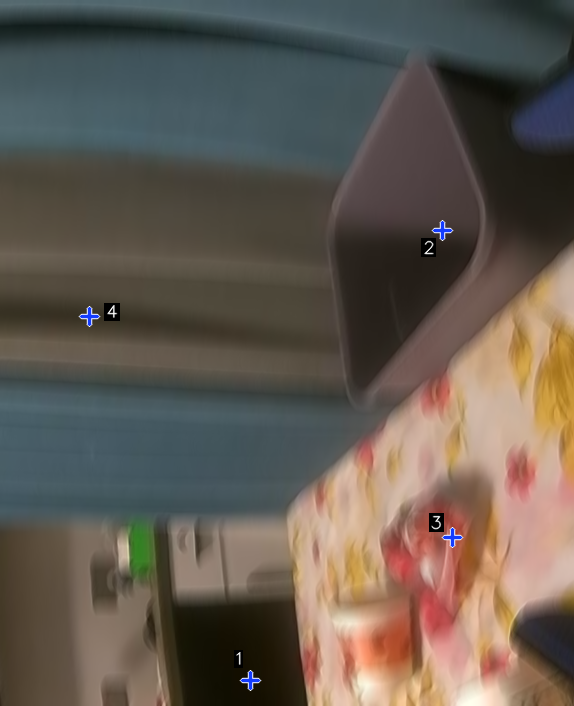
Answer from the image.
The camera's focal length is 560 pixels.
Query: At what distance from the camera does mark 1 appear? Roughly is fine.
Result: It's 155 cm away.
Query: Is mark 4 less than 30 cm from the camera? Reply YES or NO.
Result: NO
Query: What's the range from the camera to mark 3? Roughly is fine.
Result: The camera is 35 cm from mark 3.
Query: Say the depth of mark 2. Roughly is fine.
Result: Looks like 59 cm.
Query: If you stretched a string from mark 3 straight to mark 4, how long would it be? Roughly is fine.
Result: ~45 cm
